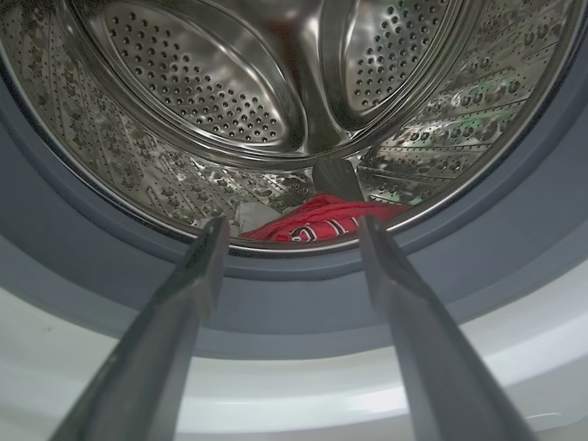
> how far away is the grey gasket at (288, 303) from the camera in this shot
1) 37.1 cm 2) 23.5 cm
2)
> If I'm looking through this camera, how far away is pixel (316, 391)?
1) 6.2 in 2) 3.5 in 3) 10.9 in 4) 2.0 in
3)
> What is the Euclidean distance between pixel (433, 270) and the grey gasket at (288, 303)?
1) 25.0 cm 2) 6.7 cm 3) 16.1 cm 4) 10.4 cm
4)
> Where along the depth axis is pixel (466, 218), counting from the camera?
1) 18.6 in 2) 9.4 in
2)
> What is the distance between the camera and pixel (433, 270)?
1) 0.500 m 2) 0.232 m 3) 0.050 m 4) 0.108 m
2)
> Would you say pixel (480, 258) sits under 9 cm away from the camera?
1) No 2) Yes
1)
